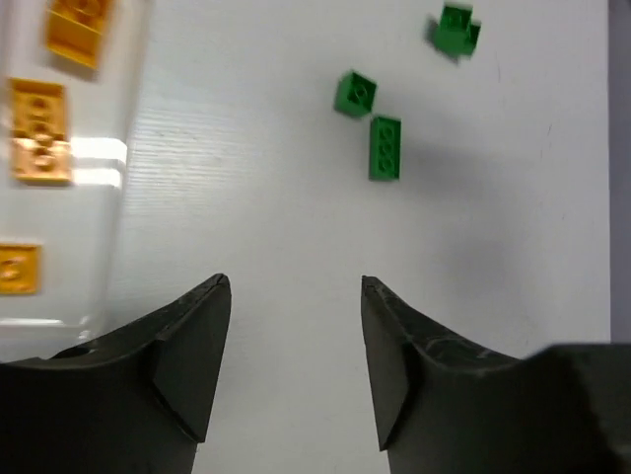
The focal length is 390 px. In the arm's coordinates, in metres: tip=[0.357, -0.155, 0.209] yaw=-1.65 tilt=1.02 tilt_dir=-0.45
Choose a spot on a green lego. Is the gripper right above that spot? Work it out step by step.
Green lego: pixel (385, 127)
Going straight down, the gripper lands at: (185, 267)
Gap right in the image ≈ 0.194 m
Gap up in the image ≈ 0.141 m
Image right, in the arm's axes = (cos(yaw), sin(yaw)) = (cos(-1.65), sin(-1.65)) = (-0.079, -0.997)
Image up, in the arm's axes = (-sin(yaw), cos(yaw)) = (0.997, -0.079)
Move = gap right × image right + gap up × image up = 0.194 × (-0.079, -0.997) + 0.141 × (0.997, -0.079) = (0.125, -0.205) m
Target = tip + move = (0.357, -0.155) + (0.125, -0.205) = (0.482, -0.360) m
Distance to move = √(0.125² + (-0.205)²) = 0.240 m
Lined up (within 0.02 m)? 0.240 ≥ 0.02, so no
